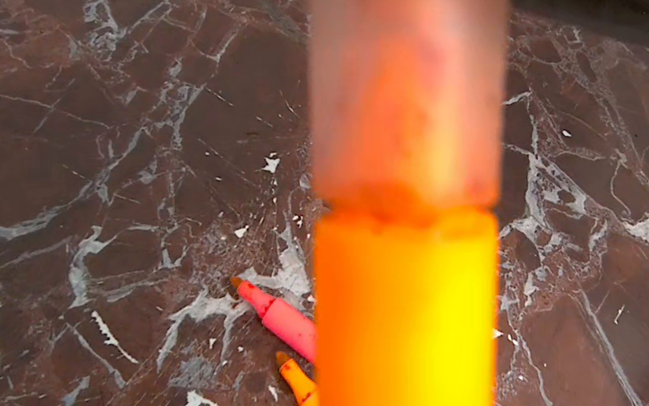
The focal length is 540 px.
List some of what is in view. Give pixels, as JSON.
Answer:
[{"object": "pinkish pen cap", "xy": [406, 66]}]

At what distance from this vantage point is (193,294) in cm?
28.8

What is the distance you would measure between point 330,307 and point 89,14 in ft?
1.292

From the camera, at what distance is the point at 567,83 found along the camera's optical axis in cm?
45.7

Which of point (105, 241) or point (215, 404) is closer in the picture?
point (215, 404)

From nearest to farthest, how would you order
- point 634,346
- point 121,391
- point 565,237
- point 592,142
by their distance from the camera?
point 121,391 → point 634,346 → point 565,237 → point 592,142

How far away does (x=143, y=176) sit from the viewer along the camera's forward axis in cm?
32.2

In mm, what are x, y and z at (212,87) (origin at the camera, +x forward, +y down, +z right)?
(369, -71, -70)

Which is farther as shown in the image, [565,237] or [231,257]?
[565,237]

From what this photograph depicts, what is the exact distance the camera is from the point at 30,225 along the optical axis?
0.294 m

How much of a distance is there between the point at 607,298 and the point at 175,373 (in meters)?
0.263

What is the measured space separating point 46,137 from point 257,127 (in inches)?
4.49

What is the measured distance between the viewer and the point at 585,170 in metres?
0.399

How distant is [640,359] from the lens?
31.2 centimetres

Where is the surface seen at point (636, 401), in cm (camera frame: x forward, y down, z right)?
(29.6, 11.0, 18.5)

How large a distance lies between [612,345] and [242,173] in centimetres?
24.8

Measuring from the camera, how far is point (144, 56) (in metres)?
0.374

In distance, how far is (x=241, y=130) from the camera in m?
0.355
